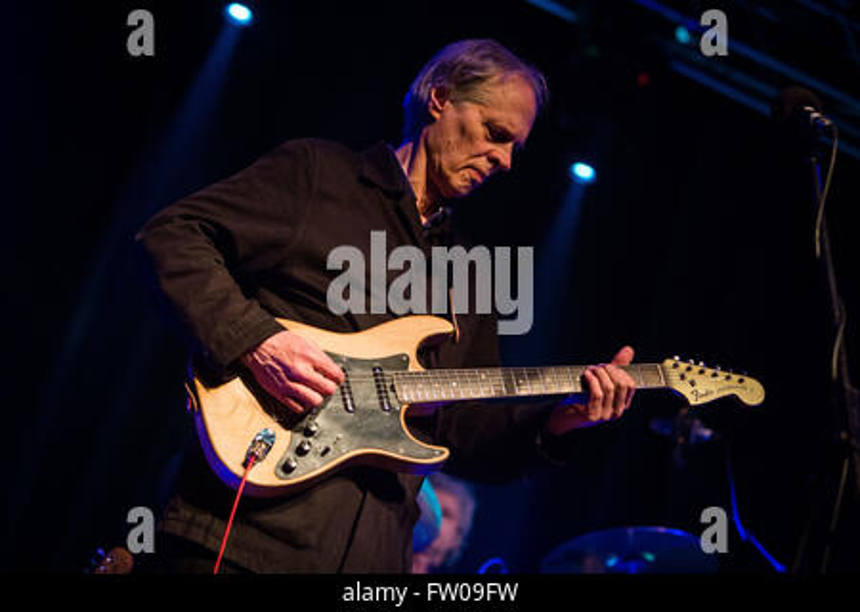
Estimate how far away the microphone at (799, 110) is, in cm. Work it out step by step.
Opposite edges: (773, 118), (829, 118)
Real size across the view ≈ 21.2 cm
Size in the image = 829 - 773 = 56 px
Focal length ≈ 670 px
Distance = focal length × real size / size in the image = 670 × 21.2 / 56 = 253.6 cm
